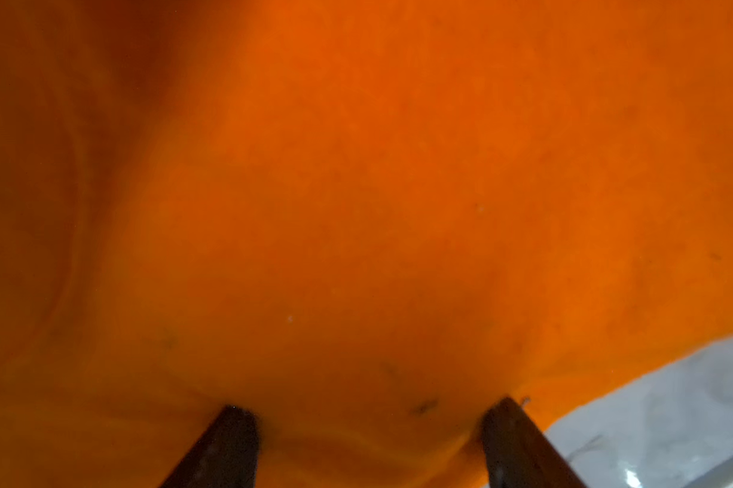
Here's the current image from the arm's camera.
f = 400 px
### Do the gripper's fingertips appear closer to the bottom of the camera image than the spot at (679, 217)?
yes

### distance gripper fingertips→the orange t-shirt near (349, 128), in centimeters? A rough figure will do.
7

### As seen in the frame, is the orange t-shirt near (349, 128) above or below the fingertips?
above

